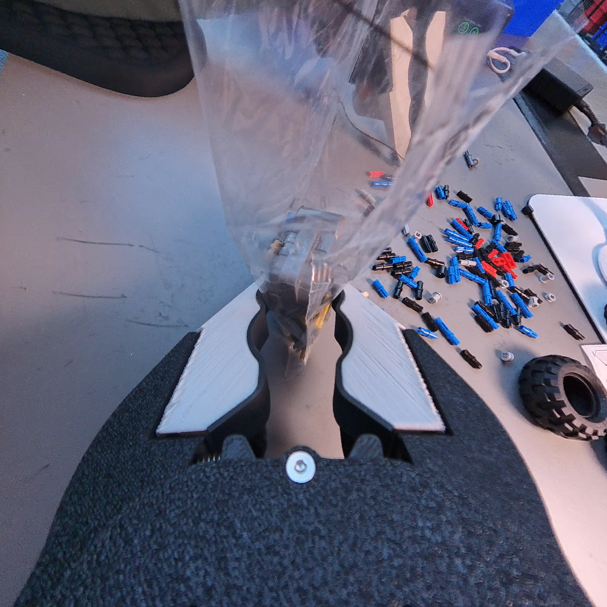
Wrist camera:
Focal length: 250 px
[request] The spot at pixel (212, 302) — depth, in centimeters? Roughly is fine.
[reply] 17 cm
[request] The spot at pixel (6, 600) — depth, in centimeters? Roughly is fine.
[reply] 10 cm
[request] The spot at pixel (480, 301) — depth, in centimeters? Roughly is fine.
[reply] 22 cm
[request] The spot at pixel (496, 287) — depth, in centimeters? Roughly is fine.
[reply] 23 cm
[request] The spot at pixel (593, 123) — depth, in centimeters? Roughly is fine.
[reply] 40 cm
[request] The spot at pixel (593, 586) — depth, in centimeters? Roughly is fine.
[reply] 15 cm
